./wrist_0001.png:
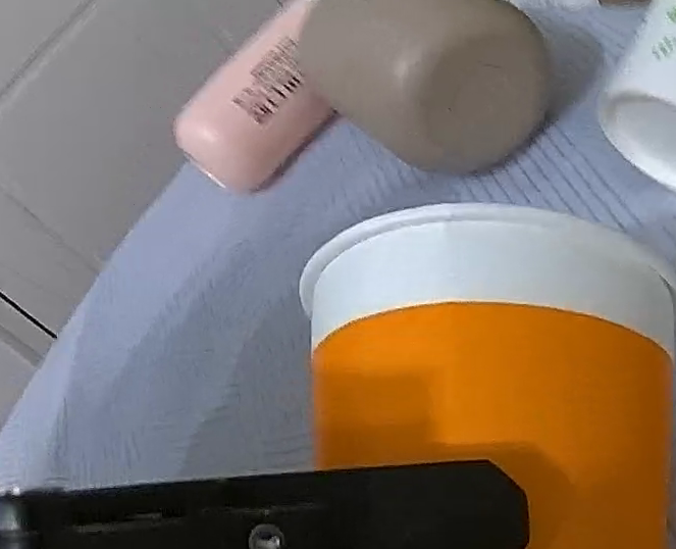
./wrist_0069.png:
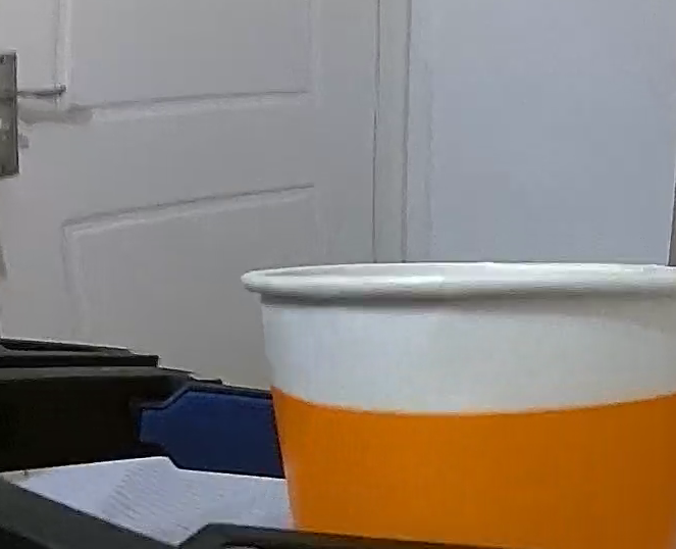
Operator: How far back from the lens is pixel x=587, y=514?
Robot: roughly 3.4 inches
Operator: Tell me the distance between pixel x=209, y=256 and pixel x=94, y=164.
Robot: roughly 11.1 inches
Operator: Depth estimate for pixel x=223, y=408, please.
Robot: roughly 6.1 inches
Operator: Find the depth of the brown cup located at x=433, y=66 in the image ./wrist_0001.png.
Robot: roughly 10.3 inches
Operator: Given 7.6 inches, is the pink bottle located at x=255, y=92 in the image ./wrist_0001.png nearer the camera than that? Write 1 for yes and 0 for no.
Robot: 0
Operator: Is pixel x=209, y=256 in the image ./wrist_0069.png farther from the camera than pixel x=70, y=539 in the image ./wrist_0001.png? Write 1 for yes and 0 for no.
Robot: 1
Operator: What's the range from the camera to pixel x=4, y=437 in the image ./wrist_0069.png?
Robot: roughly 5.4 inches
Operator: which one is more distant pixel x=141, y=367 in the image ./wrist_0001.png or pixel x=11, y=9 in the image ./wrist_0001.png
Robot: pixel x=11, y=9 in the image ./wrist_0001.png
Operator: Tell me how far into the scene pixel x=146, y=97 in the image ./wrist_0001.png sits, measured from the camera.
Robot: roughly 53.3 inches
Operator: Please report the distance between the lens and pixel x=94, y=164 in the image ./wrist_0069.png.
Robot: roughly 48.4 inches
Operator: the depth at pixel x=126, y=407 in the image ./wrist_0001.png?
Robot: roughly 13.8 inches
